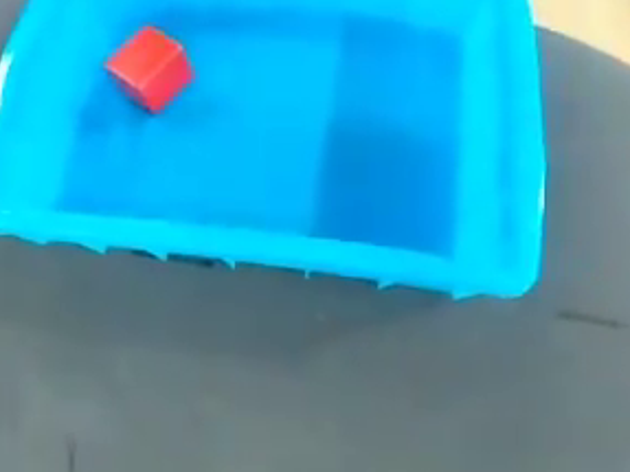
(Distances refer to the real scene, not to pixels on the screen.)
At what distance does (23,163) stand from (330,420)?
18.9 centimetres

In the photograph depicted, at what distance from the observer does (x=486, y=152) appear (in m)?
0.195

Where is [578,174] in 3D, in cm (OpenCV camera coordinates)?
(14.7, -4.1, 23.3)

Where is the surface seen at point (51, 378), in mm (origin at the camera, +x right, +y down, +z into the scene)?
(-135, 67, 202)

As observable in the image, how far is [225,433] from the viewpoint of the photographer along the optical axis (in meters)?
0.198

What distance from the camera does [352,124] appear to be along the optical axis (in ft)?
0.760

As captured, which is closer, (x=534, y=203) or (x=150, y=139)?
(x=534, y=203)

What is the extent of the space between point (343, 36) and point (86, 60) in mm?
141

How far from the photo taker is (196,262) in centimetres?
21.6

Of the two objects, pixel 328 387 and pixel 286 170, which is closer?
pixel 328 387

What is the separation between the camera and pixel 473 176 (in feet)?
0.686

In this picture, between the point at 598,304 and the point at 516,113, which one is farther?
the point at 598,304

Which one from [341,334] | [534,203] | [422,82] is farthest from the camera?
[422,82]

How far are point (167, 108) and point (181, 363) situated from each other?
131mm

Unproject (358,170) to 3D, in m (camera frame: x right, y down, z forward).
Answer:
(0.021, -0.033, 0.226)

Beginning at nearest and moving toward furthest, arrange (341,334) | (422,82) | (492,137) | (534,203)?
(534,203), (492,137), (341,334), (422,82)

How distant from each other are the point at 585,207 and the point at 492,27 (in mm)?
109

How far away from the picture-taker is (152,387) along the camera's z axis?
0.202 metres

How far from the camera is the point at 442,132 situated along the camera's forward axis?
0.231 meters

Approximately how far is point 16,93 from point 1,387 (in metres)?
0.152

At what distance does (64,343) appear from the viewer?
0.676 feet

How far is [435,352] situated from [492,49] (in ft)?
0.482

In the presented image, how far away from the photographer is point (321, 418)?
20.0 centimetres
